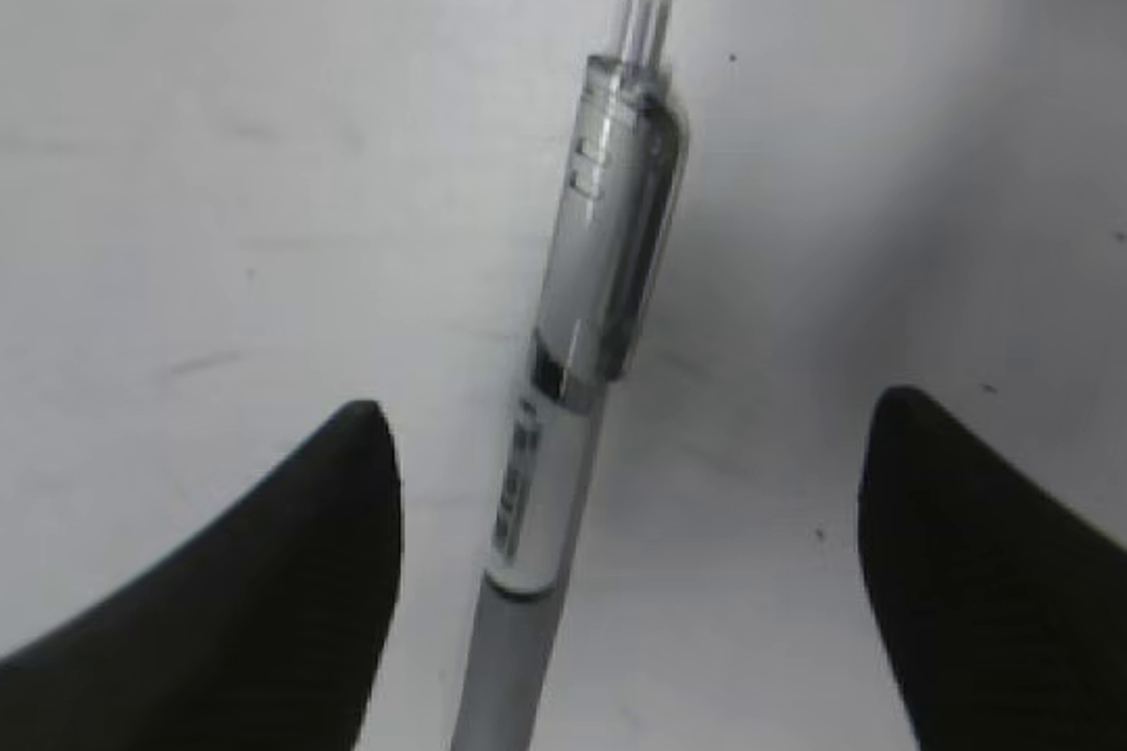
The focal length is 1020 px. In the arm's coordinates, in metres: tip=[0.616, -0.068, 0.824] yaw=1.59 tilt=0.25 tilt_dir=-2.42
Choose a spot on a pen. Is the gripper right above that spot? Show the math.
Pen: pixel (577, 407)
Spot straight below the gripper: (671, 359)
Offset right in the picture ~ -0.014 m
Offset up in the picture ~ -0.006 m
Picture right, in the arm's axes = (cos(yaw), sin(yaw)) = (cos(1.59), sin(1.59)) = (-0.019, 1.000)
Picture up, in the arm's axes = (-sin(yaw), cos(yaw)) = (-1.000, -0.019)
Move = offset right * picture right + offset up * picture up = -0.014 * (-0.019, 1.000) + (-0.006) * (-1.000, -0.019) = (0.006, -0.014) m
New position = tip + move = (0.616, -0.068) + (0.006, -0.014) = (0.622, -0.082) m
Distance to move = sqrt(0.006**2 + (-0.014)**2) = 0.015 m
Lined up (within 0.02 m)? 0.015 < 0.02, so yes
